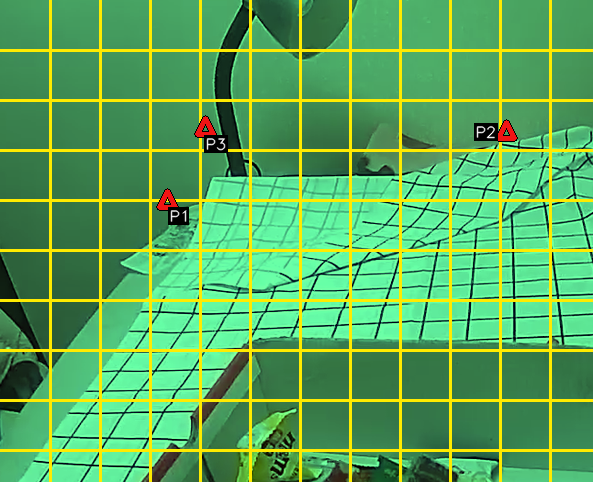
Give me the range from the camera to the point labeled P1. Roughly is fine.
1.32 m
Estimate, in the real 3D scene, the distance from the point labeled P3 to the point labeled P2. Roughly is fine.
0.54 m
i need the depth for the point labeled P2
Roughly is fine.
1.16 m
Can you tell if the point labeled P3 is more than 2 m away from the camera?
No
